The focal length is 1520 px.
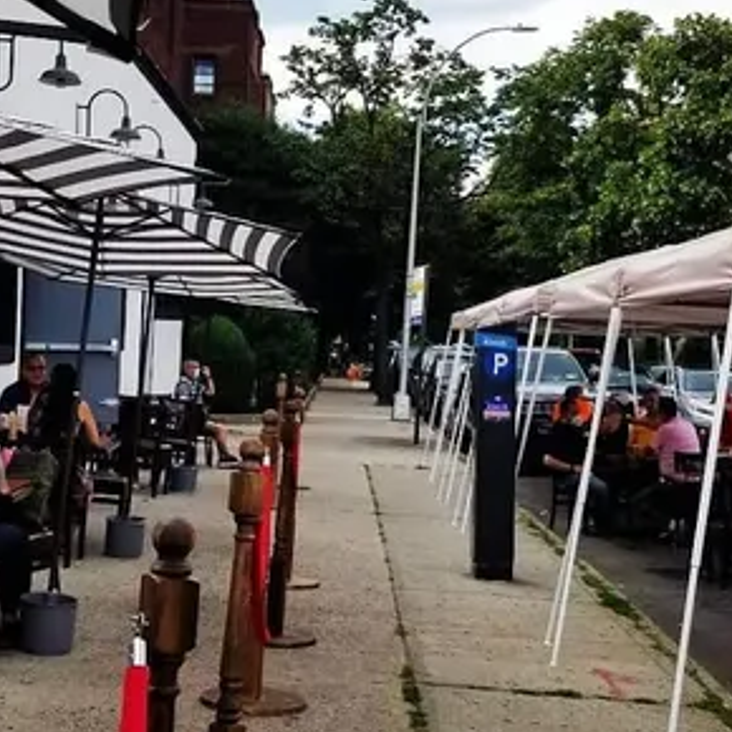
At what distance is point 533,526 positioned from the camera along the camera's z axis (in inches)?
610

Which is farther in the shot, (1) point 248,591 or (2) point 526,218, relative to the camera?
(2) point 526,218

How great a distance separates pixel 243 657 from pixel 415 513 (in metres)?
10.9

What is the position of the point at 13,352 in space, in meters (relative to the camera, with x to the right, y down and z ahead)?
(-3.55, -0.14, 15.24)

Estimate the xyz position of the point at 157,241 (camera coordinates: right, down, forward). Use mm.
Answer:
(-1352, -811, 9829)

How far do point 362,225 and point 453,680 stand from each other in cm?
3551

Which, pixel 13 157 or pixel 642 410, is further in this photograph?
pixel 642 410

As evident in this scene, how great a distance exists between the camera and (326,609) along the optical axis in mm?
9701

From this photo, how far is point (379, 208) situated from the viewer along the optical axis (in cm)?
4228

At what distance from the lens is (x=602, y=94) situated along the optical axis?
41.0 metres

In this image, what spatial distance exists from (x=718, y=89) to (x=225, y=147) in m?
15.2

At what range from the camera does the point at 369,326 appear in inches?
2164

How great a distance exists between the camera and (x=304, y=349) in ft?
116

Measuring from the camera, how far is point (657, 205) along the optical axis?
34309 millimetres

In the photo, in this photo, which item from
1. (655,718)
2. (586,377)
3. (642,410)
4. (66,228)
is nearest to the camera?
(655,718)

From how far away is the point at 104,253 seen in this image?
10891mm

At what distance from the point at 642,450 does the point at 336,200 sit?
28.1 meters

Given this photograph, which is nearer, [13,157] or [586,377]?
[13,157]

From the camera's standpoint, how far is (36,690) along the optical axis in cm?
704

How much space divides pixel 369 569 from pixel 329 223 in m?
32.2

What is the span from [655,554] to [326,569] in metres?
3.88

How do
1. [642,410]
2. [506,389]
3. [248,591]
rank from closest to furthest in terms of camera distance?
1. [248,591]
2. [506,389]
3. [642,410]

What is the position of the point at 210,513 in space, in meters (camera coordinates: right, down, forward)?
(-1.48, 1.40, 14.39)
